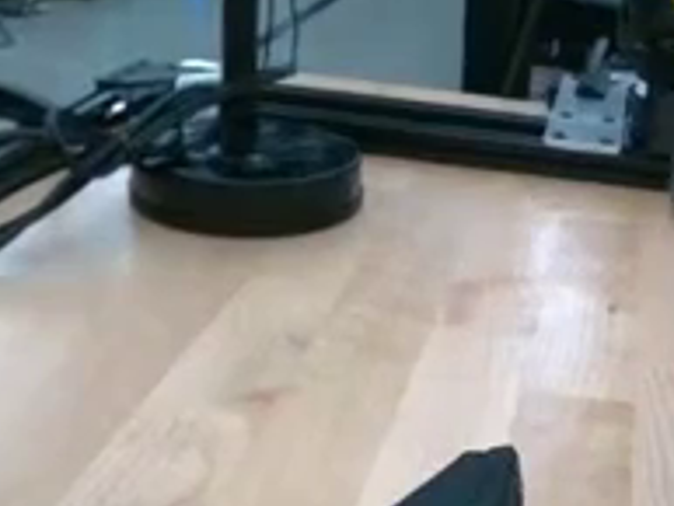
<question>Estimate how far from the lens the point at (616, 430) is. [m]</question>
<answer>approximately 0.448 metres</answer>
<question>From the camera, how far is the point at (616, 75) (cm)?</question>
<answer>approximately 79.7 centimetres</answer>
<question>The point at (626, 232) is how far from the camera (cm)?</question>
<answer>approximately 65.2 centimetres</answer>
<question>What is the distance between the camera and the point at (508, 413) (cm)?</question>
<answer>approximately 46.1 centimetres</answer>
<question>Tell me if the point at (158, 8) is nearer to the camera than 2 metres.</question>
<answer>no</answer>
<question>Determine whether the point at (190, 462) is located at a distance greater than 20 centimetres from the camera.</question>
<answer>yes</answer>
